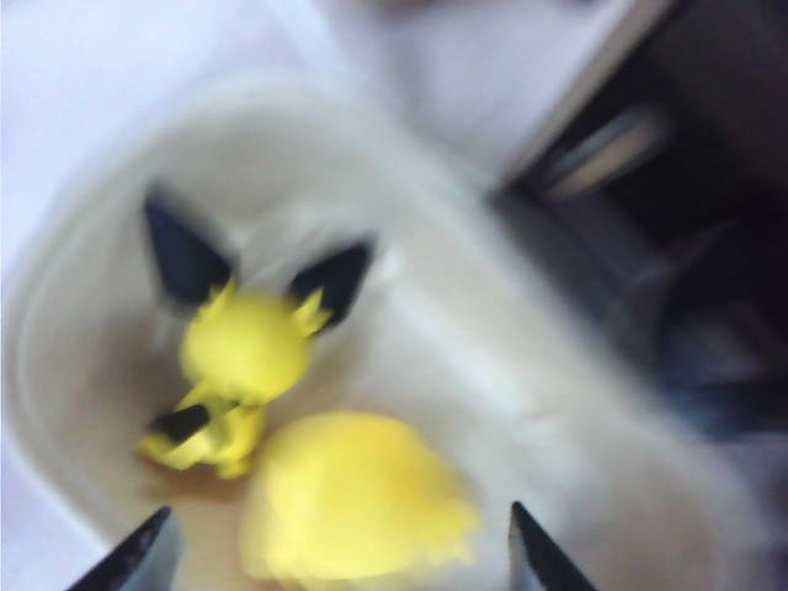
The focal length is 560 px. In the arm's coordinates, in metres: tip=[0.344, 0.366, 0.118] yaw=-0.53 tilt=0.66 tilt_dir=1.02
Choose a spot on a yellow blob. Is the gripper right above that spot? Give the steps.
Yellow blob: pixel (351, 499)
Where the gripper would land: (364, 461)
Gap right in the picture ~ -0.003 m
Gap up in the picture ~ -0.009 m
Picture right, in the arm's axes = (cos(yaw), sin(yaw)) = (cos(-0.53), sin(-0.53)) = (0.863, -0.506)
Picture up, in the arm's axes = (-sin(yaw), cos(yaw)) = (0.506, 0.863)
Move = gap right * picture right + gap up * picture up = -0.003 * (0.863, -0.506) + (-0.009) * (0.506, 0.863) = (-0.007, -0.006) m
New position = tip + move = (0.344, 0.366) + (-0.007, -0.006) = (0.337, 0.360) m
Length of the move = sqrt((-0.007)**2 + (-0.006)**2) = 0.009 m
Lined up (within 0.02 m)? 0.009 < 0.02, so yes
